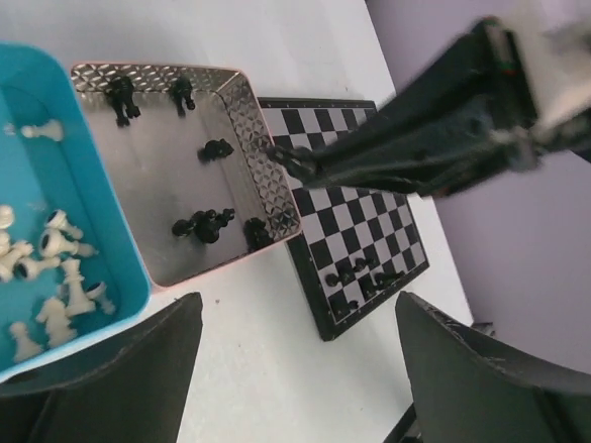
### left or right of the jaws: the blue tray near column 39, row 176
left

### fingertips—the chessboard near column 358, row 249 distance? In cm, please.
36.8 centimeters

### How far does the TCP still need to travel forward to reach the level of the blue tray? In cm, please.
13.3 centimeters

